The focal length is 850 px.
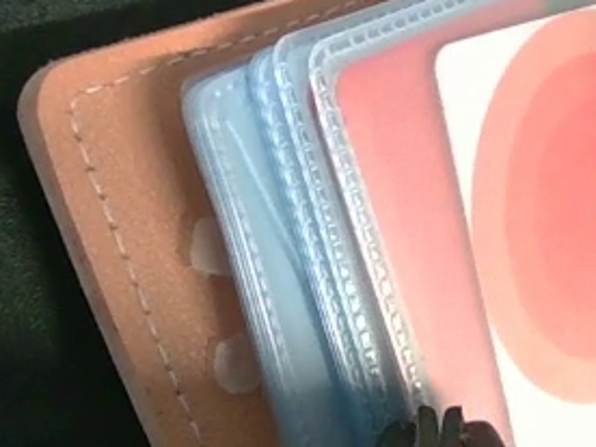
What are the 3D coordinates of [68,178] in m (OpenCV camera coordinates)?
(-0.021, -0.004, 0.082)

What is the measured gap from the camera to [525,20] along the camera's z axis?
106mm

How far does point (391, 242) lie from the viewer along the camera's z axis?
3.67 inches

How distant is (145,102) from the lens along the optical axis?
0.085 meters

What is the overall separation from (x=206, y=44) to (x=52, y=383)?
0.037m

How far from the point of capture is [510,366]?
0.341 feet

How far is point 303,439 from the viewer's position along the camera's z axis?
91mm

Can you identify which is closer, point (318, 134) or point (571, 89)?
point (318, 134)

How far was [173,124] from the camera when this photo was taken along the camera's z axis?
3.40 inches

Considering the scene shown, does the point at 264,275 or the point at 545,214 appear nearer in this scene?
the point at 264,275

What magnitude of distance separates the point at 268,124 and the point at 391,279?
0.022 meters

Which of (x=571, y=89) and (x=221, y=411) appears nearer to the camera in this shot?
(x=221, y=411)

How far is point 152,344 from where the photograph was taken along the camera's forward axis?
0.282 ft

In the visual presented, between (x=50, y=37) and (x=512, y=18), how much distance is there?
55mm

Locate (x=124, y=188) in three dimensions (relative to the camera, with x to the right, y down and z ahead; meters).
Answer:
(-0.016, -0.003, 0.084)

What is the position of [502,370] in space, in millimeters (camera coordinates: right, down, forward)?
(25, 18, 103)

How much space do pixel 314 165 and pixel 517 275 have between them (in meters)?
0.033

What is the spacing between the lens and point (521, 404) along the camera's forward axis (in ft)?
0.344

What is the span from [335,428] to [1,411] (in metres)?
0.033

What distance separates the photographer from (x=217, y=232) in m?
0.088

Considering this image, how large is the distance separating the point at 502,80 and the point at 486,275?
0.024 meters
